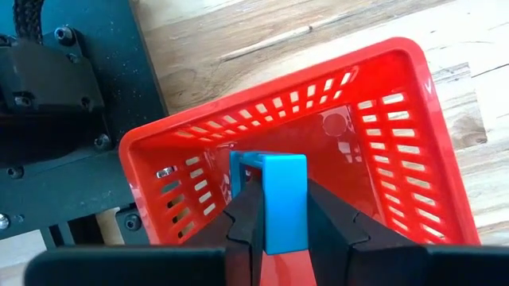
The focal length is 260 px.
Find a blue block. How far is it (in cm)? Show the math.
Pixel: (283, 167)
Endpoints: (268, 154), (269, 254)
Apparent span = sqrt((269 - 268)^2 + (254 - 154)^2) = 100 px
Physical span ≈ 3.3 cm
Distance = focal length * physical span / apparent span = 260 * 3.3 / 100 = 8.6 cm
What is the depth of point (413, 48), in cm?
7.8
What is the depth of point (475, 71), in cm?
12.7
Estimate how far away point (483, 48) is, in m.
0.125
